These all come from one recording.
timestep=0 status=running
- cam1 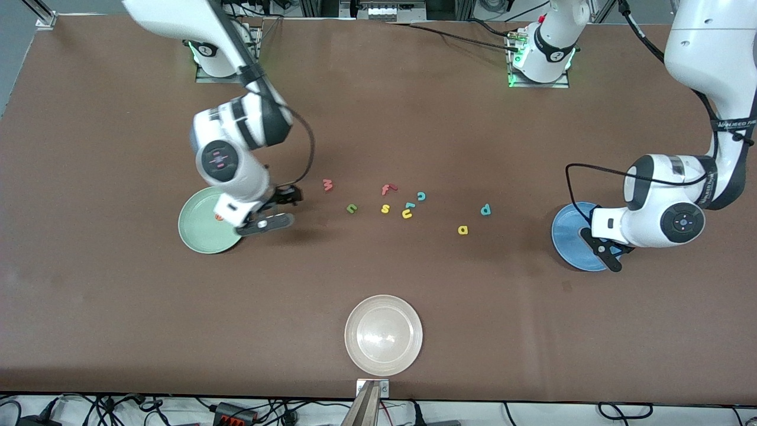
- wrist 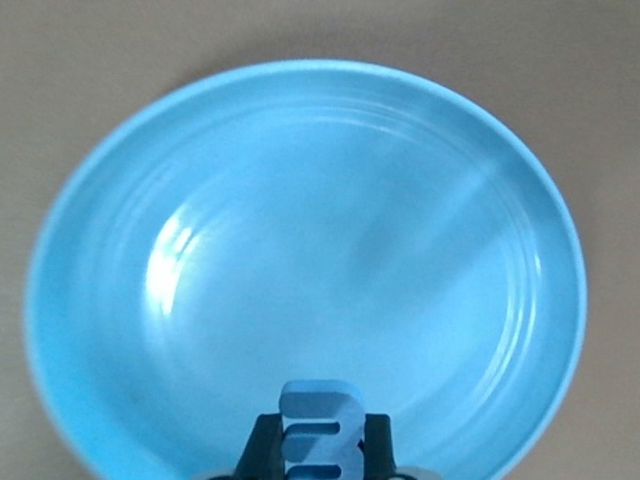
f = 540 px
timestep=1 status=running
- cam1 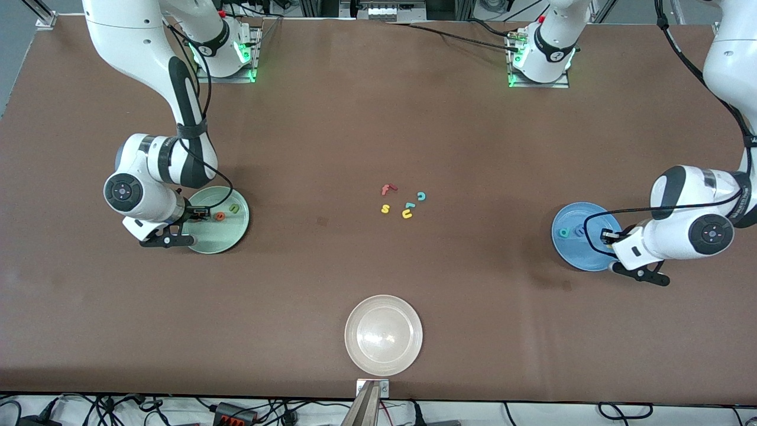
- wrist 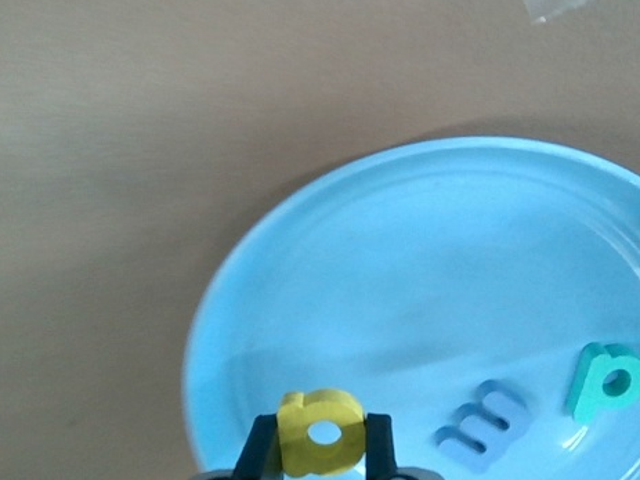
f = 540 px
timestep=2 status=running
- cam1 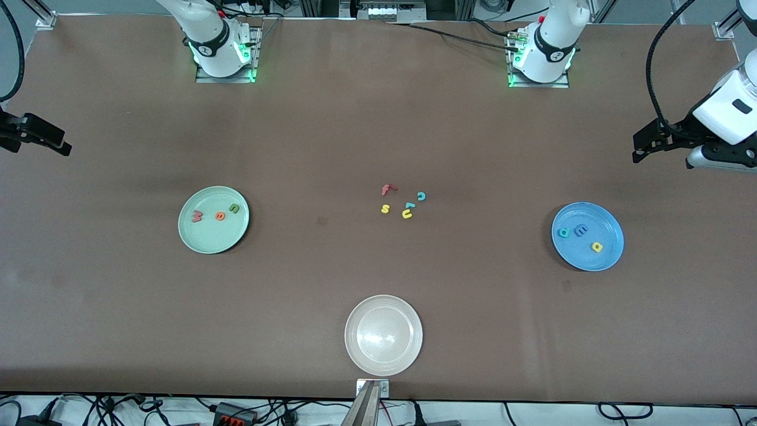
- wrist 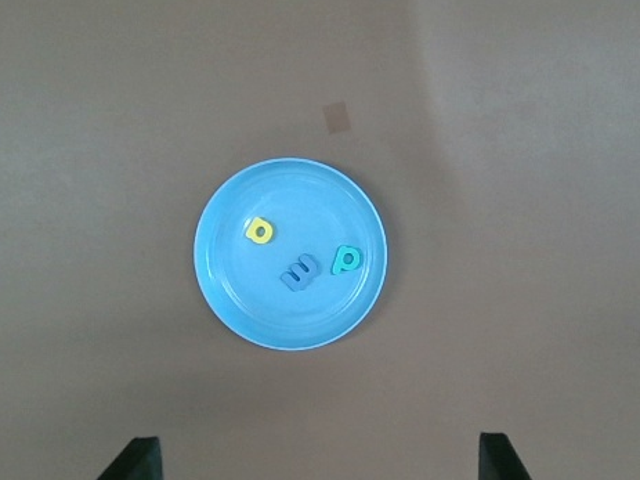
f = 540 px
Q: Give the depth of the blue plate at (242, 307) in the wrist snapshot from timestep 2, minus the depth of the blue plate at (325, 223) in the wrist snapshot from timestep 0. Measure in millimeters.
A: 380 millimeters
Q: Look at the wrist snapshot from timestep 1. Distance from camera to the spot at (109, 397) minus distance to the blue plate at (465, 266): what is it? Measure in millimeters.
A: 40 millimeters
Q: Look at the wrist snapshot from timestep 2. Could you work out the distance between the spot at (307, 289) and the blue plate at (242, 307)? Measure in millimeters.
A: 71 millimeters
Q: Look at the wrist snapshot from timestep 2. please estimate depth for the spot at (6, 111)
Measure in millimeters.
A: 590 millimeters
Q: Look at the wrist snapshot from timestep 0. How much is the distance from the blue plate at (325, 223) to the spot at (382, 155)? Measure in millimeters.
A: 32 millimeters
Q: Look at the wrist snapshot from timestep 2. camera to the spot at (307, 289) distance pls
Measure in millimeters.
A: 571 millimeters
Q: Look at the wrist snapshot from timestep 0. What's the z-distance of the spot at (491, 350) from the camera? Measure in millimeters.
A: 213 millimeters
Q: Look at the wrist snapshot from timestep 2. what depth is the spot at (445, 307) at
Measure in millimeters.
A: 564 millimeters
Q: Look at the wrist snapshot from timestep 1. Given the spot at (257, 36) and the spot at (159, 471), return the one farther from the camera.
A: the spot at (159, 471)
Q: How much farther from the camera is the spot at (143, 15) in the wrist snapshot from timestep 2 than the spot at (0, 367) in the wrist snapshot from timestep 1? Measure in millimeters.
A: 342 millimeters
